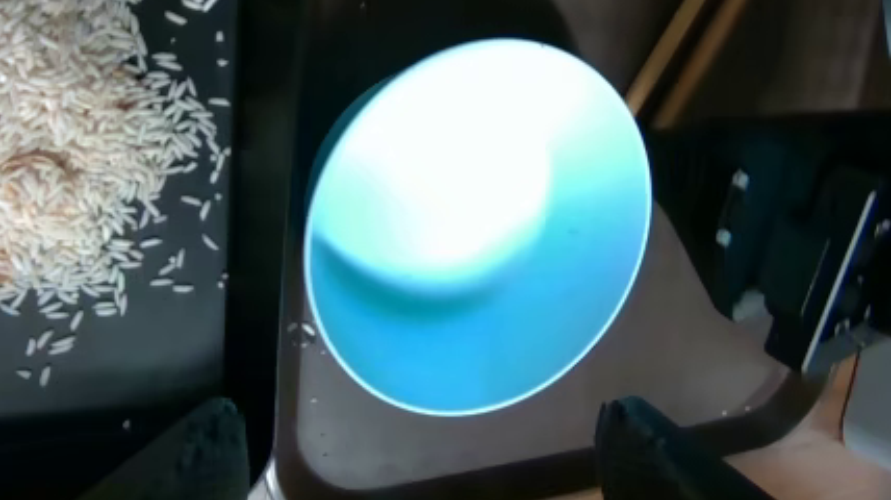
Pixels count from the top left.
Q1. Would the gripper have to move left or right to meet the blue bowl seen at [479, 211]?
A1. right

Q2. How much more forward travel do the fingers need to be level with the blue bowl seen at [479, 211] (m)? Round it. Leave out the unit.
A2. 0.15

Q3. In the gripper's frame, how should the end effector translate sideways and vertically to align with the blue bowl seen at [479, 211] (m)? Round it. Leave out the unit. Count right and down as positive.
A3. [0.02, 0.05]

